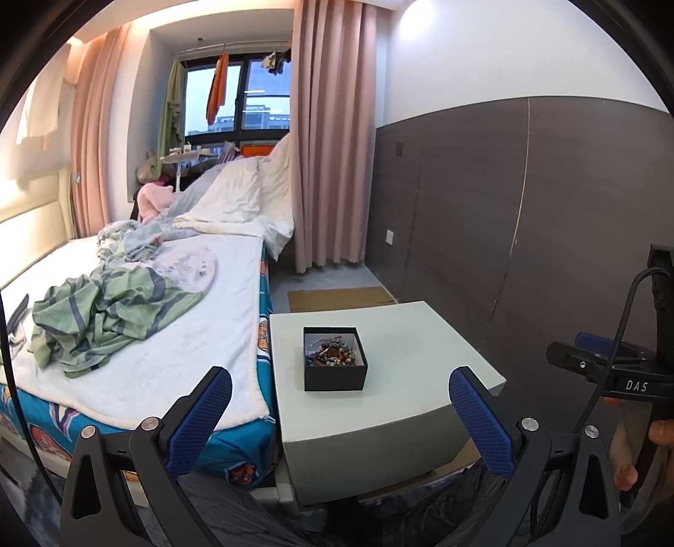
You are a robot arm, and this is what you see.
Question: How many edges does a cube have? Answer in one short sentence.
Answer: A cube has 12 edges.

Question: Does point (544, 175) or point (198, 357) sit farther from the camera? Return JSON.
Answer: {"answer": "point (544, 175)"}

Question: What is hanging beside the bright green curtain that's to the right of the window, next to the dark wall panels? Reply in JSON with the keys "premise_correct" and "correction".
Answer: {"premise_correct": false, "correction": "The curtain to the right of the window, next to the dark panels, is pink, not bright green."}

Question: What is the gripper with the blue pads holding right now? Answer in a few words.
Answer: Nothing, its jaws are empty.

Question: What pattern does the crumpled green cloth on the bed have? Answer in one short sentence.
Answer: It has a pattern of pale and dark stripes on green.

